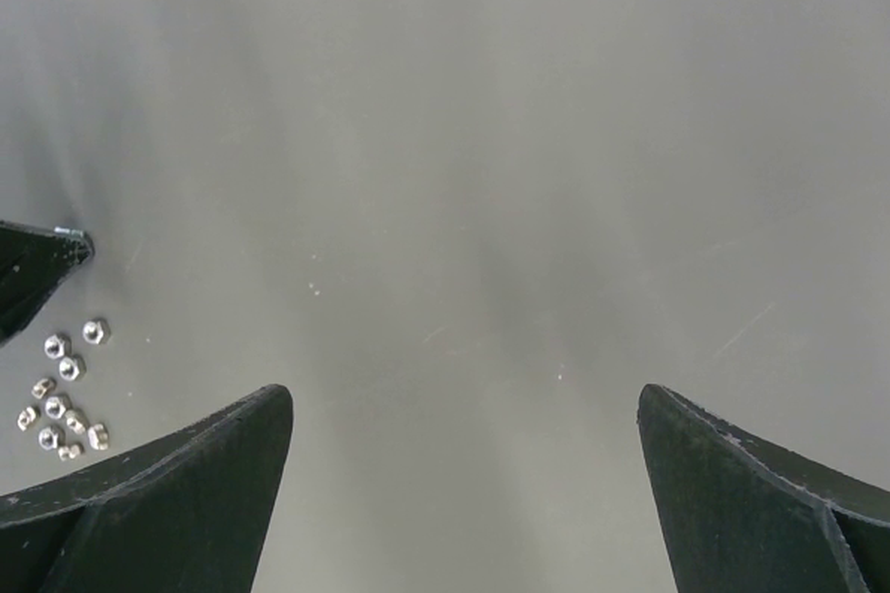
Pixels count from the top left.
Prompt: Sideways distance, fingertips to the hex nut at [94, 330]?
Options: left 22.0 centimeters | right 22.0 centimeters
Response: left 22.0 centimeters

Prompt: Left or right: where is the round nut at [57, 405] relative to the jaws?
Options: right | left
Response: left

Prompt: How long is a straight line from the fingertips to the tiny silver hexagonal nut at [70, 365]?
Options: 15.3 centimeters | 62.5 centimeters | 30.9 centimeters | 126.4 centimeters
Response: 30.9 centimeters

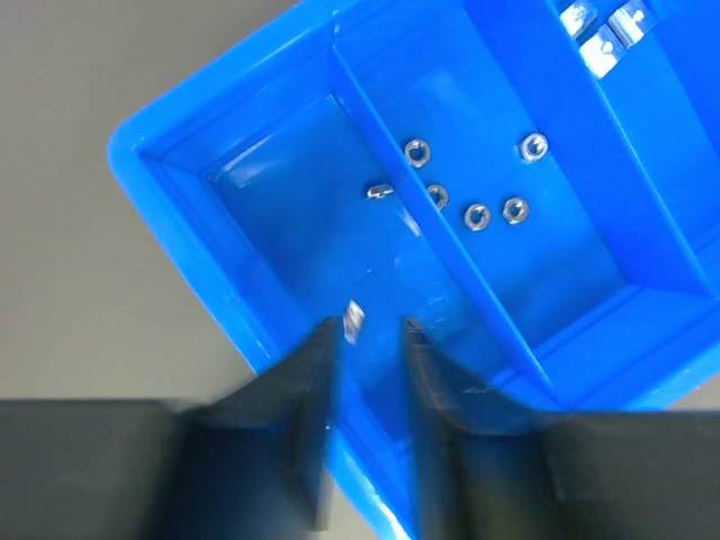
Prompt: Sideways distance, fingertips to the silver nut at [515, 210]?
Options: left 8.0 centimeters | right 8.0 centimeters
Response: right 8.0 centimeters

